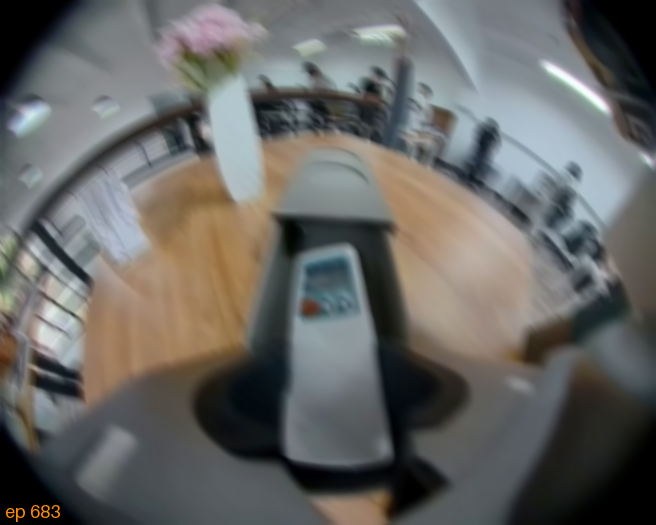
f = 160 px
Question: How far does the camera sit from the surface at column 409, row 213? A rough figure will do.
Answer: 28 centimetres

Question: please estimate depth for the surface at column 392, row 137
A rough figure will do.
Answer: 98 centimetres

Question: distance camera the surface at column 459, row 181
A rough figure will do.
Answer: 266 centimetres

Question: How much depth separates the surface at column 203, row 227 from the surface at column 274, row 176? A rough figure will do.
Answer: 12 centimetres

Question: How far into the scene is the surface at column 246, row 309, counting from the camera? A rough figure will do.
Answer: 16 centimetres

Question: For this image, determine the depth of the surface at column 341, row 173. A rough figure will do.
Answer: 22 centimetres

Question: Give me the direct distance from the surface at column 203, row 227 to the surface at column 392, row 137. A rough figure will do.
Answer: 134 centimetres

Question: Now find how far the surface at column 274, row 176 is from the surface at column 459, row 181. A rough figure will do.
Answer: 407 centimetres

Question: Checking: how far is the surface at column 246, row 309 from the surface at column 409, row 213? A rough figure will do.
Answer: 31 centimetres

